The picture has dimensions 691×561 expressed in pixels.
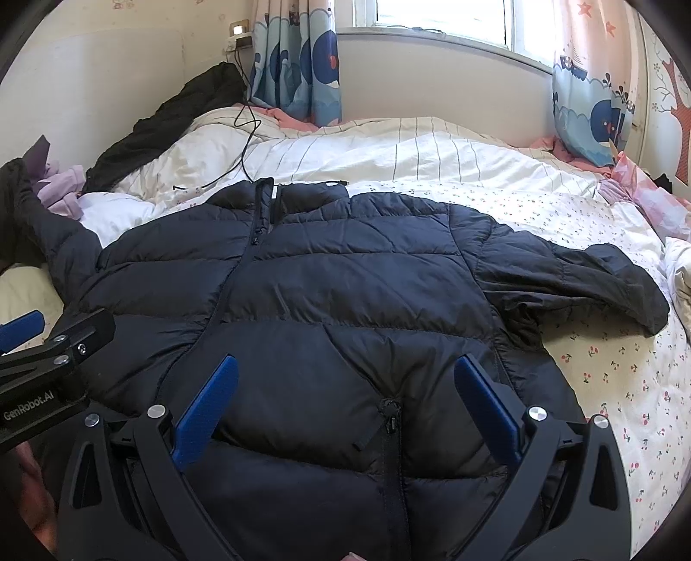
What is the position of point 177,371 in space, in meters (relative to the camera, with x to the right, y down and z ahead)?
(-0.146, 0.079, 0.193)

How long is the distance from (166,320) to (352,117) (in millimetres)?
1025

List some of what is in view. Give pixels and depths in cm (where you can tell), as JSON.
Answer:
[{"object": "pocket zip", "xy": [391, 414], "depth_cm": 17.5}, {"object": "cherry-print sheet", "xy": [613, 388]}]

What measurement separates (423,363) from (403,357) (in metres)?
0.02

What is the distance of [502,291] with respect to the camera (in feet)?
0.82

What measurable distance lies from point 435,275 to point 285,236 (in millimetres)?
204

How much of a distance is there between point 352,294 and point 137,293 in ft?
0.89

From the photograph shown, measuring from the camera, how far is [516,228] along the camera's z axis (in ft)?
1.36

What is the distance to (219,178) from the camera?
0.63 metres

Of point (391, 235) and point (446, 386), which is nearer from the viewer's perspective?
point (446, 386)

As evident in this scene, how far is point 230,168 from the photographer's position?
66.8 cm

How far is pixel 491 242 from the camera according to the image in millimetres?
312

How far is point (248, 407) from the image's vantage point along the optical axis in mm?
174

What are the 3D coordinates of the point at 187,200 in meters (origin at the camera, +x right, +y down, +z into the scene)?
(-0.407, -0.214, 0.588)

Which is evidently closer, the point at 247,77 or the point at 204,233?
the point at 204,233

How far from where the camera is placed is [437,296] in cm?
25.7

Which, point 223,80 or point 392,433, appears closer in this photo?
point 392,433

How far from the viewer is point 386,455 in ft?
0.51
